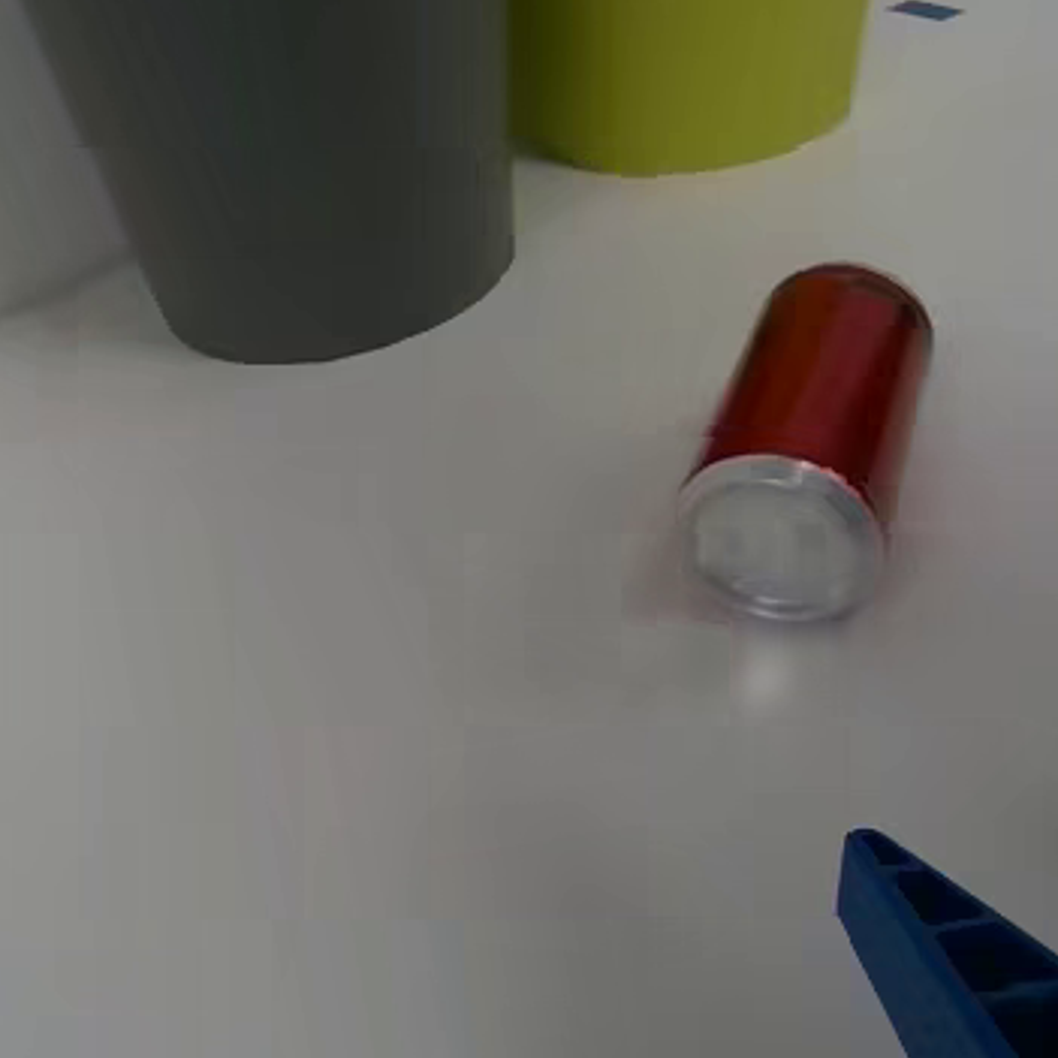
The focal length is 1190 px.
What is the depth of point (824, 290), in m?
0.338
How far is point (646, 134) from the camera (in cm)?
53.0
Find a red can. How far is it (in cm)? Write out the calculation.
Pixel: (800, 477)
Edge pixels: (716, 419), (901, 461)
Span in the image = √((901 - 716)² + (461 - 419)²) = 190 px
Physical span ≈ 4.7 cm
Depth = focal length × physical span / span in the image = 1190 × 4.7 / 190 = 29.4 cm
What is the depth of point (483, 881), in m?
0.260
